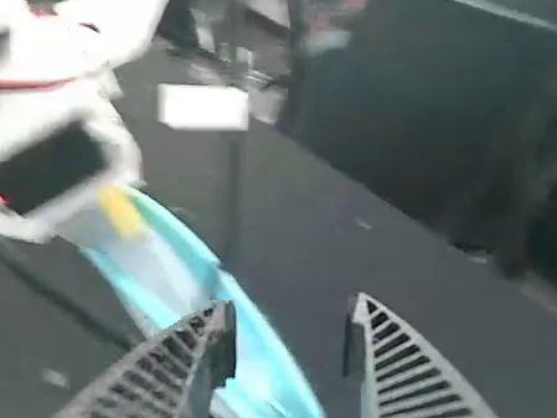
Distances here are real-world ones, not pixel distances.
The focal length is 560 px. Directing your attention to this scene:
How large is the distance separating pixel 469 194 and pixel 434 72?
18.3cm

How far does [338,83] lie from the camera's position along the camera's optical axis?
853 millimetres

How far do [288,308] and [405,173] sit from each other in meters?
0.469

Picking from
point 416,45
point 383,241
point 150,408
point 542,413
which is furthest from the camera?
point 416,45

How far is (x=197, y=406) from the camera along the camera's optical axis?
102 millimetres

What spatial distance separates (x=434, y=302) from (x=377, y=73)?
42.9cm

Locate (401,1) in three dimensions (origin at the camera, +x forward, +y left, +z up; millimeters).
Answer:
(739, -160, 270)

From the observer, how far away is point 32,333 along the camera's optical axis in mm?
392

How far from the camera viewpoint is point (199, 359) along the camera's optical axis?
106 mm

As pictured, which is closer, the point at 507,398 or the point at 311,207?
the point at 507,398

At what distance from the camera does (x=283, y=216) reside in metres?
0.531

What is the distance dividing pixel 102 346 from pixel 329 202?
260mm

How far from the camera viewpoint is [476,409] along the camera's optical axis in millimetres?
89

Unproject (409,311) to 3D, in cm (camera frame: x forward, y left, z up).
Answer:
(46.4, -10.9, -8.5)

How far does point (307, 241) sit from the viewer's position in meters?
0.509

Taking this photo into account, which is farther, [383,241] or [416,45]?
[416,45]

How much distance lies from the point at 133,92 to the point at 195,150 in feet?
0.426

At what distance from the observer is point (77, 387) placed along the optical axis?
366mm

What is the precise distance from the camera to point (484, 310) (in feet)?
1.572

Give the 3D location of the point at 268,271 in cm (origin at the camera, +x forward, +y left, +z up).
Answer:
(47.4, 0.8, -5.2)

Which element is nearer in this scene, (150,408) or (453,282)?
(150,408)

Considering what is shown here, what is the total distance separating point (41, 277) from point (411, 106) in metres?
0.561

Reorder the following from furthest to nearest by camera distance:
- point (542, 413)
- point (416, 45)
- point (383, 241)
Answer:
1. point (416, 45)
2. point (383, 241)
3. point (542, 413)
